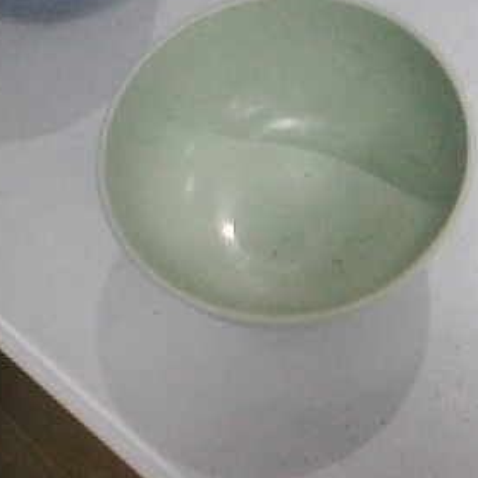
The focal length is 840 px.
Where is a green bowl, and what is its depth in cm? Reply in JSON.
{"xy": [282, 162], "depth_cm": 35.2}
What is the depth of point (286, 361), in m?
0.34
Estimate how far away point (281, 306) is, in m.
0.33
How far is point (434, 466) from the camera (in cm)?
32.2
